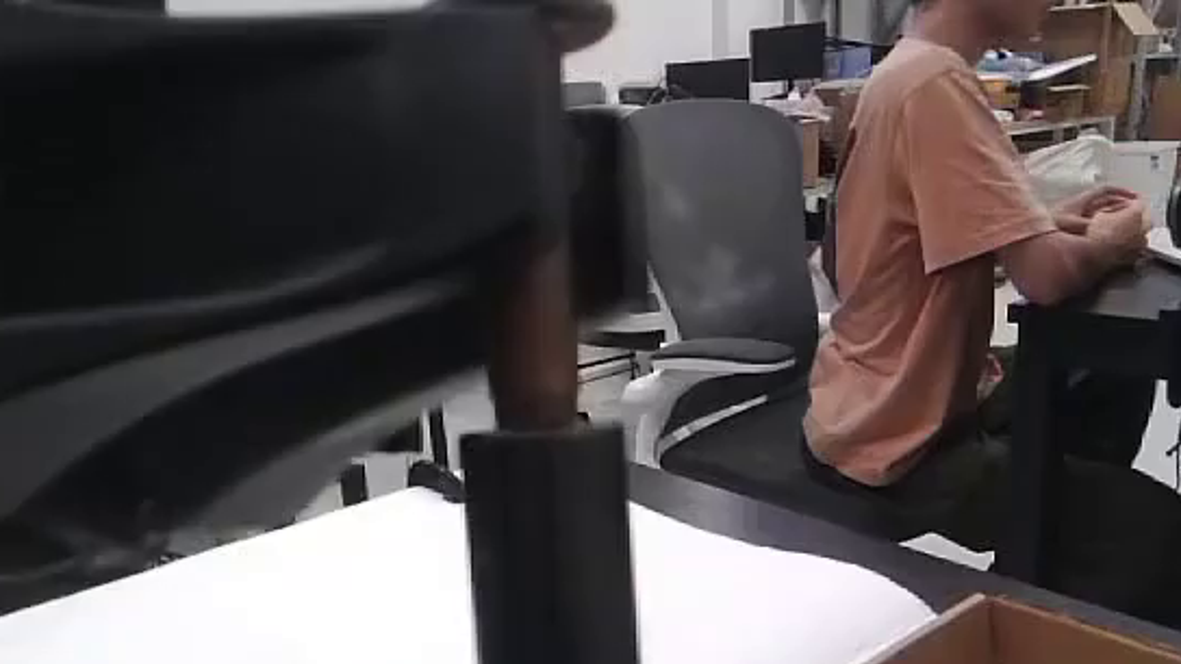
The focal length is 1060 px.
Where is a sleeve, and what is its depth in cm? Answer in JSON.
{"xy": [978, 207], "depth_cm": 130.9}
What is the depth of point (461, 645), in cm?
60.3
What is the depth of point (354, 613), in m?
0.651
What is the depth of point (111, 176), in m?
0.102
